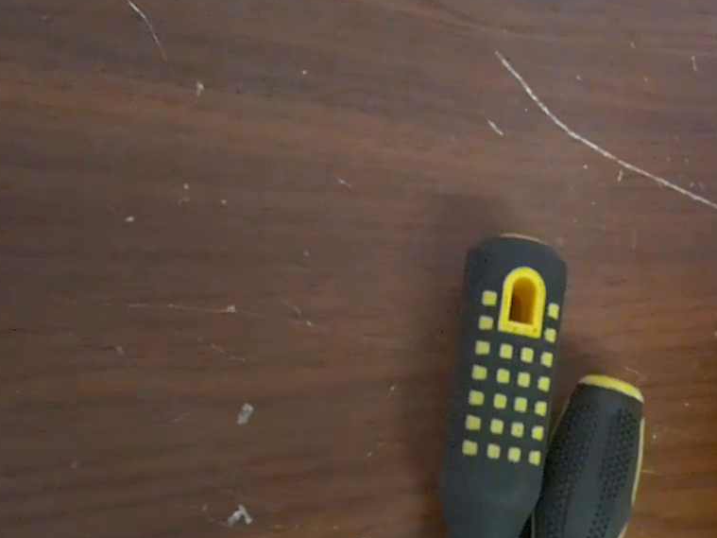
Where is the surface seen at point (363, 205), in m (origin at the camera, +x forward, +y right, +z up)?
(0.181, 0.003, 0.014)

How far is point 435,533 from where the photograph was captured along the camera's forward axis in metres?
0.160

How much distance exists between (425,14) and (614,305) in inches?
3.72

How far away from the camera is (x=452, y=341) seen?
0.174 meters

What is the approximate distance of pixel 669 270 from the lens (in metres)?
0.184

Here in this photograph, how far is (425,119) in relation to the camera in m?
0.189

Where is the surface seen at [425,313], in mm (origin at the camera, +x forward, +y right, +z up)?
(175, 19, -12)

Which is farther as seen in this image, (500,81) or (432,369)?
(500,81)

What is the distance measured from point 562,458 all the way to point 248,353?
0.271 feet

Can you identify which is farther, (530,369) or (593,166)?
(593,166)

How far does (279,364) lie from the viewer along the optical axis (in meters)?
0.169

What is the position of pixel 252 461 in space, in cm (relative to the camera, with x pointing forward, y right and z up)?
(16.3, -2.5, -4.6)

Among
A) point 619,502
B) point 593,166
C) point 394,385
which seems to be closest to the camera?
point 619,502

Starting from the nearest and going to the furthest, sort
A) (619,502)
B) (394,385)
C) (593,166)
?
(619,502) → (394,385) → (593,166)

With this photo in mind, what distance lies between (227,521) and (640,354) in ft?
0.400

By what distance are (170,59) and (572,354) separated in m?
0.127

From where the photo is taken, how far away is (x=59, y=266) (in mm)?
172

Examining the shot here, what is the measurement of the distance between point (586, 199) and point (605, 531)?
93 millimetres

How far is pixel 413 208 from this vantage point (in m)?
0.182

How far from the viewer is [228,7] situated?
192 millimetres

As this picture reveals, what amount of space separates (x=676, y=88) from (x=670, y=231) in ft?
0.146

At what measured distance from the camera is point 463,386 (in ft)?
0.485

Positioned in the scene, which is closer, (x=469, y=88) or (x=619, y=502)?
(x=619, y=502)
